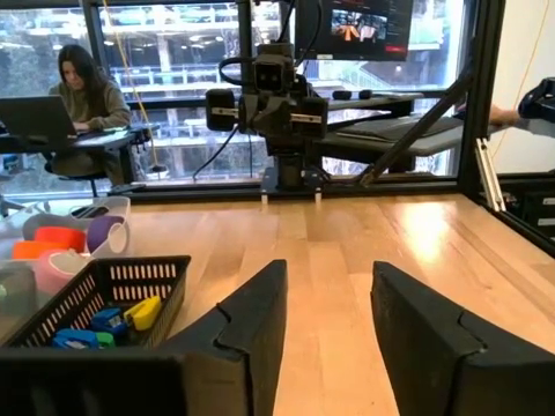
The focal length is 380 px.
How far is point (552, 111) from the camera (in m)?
0.759
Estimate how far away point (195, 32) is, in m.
3.160
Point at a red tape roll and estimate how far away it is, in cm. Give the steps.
Position in the image: (51, 235)
Opposite edges: (37, 230), (84, 243)
Apparent size = √((84 - 37)² + (243 - 230)²) = 49 px
Physical size ≈ 6.3 cm
Depth = focal length · physical size / apparent size = 380 · 6.3 / 49 = 48.9 cm
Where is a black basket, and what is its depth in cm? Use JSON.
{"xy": [118, 282], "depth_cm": 42.3}
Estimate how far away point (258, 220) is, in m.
0.668
